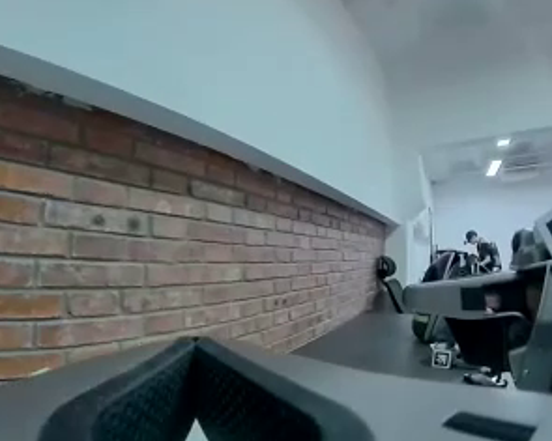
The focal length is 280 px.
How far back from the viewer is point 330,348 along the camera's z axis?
119.4 centimetres

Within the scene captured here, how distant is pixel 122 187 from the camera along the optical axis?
54.0cm

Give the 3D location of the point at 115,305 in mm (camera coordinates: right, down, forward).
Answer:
(-325, 187, 512)

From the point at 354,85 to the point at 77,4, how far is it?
1640 millimetres

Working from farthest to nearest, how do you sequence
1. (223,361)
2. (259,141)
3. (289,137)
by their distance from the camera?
1. (289,137)
2. (259,141)
3. (223,361)

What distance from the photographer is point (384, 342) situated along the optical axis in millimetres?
1269

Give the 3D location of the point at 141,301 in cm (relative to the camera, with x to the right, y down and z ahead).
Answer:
(-29.1, 18.9, 56.9)

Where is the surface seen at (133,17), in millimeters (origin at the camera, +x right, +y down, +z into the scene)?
(-252, -403, 423)

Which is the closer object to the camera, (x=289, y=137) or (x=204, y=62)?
(x=204, y=62)

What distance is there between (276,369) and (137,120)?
0.586 metres

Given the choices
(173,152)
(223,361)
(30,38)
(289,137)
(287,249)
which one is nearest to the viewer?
(223,361)

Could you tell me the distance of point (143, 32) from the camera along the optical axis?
44.3cm

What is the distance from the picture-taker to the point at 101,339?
1.578 feet

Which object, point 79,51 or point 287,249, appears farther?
point 287,249

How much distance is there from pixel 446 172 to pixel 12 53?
7111 millimetres

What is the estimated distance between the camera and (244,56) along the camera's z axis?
725 millimetres

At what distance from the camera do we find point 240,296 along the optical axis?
0.864m

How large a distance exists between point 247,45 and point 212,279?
68.6 centimetres

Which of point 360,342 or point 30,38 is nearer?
point 30,38

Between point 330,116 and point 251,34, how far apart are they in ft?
1.827

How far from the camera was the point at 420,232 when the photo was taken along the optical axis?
3218 mm

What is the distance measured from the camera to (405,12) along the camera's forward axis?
207.1cm

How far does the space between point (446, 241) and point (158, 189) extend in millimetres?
6807
